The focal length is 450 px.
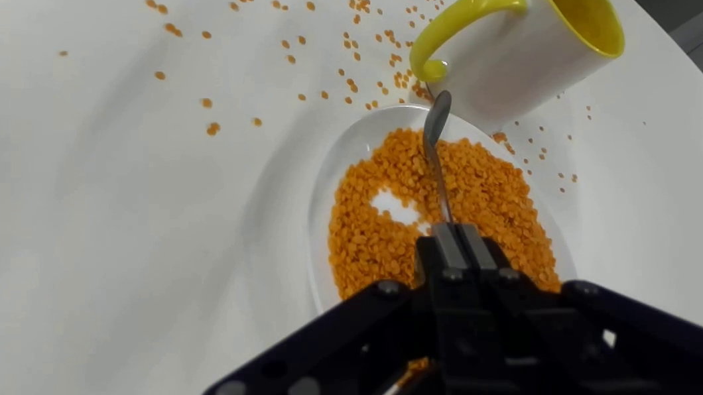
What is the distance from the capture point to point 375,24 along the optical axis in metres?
0.31

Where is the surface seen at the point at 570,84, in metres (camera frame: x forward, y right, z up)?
(0.269, 0.132, 0.068)

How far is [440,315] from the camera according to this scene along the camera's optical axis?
3.92 inches

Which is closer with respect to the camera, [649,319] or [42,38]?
[649,319]

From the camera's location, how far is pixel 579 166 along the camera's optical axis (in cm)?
37.4

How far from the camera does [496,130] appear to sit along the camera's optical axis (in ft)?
1.05

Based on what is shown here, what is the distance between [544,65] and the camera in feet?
0.83

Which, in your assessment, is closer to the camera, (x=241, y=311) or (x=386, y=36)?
(x=241, y=311)

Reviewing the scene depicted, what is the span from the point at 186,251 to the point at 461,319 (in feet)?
0.41

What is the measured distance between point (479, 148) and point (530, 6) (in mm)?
85

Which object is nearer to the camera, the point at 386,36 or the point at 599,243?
the point at 386,36

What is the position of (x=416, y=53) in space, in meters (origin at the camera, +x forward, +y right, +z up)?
(0.266, 0.038, 0.085)

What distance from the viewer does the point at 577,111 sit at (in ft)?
1.36

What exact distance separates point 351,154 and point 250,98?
0.190ft

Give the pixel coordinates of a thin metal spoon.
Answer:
[436, 123]

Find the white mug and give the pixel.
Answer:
[501,70]

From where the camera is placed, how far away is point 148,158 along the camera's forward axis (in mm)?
191

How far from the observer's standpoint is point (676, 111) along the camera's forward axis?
0.56 meters

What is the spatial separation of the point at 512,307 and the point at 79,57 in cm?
19.4
